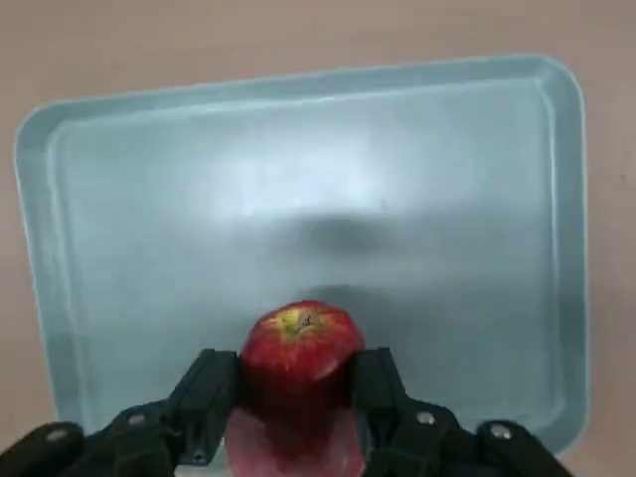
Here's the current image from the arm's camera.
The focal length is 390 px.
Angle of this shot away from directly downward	6°
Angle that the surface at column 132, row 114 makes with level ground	6°
